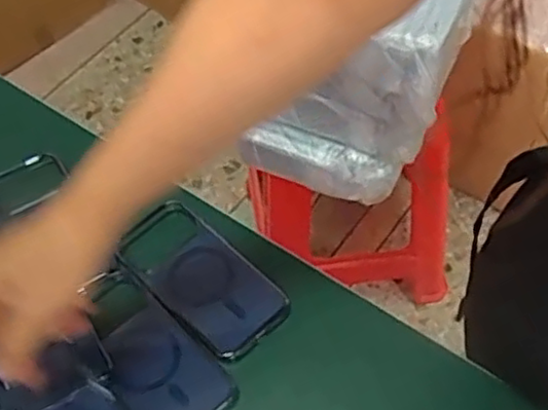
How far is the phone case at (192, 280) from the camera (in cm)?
56.7
